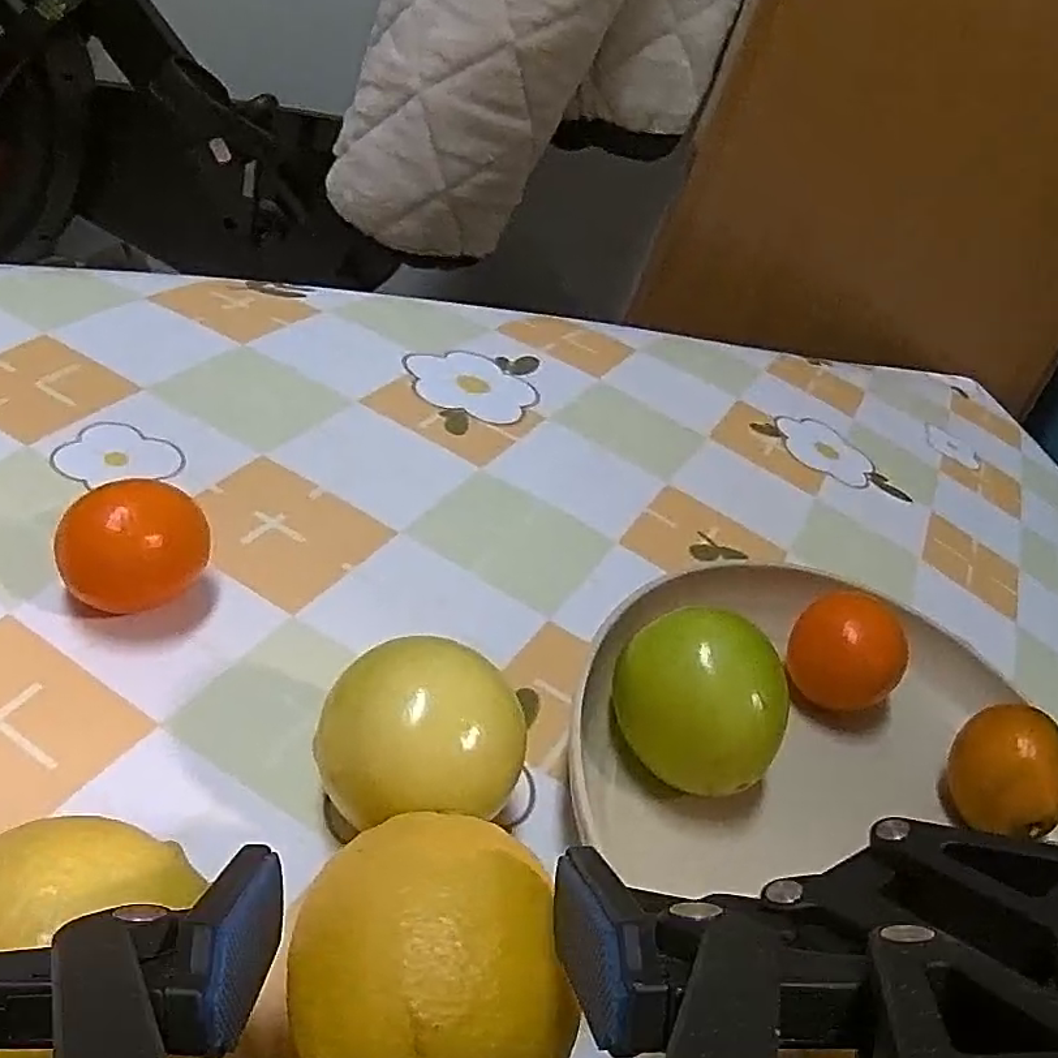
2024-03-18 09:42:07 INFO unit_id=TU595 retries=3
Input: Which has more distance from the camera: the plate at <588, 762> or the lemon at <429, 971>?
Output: the plate
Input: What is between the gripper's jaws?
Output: A large yellow-orange fruit
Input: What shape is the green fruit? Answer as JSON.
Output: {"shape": "round"}
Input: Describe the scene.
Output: Several round, shiny fruits in orange, yellow and green sit on a table with a checked, flowered cloth, some of them on a pale plate. A black gripper with blue pads reaches in from the bottom. Behind the table are a quilted, pale fabric item, a brown panel and part of a dark wheeled object.
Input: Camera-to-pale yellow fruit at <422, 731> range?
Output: approx. 20.0 cm
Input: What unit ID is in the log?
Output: TU595
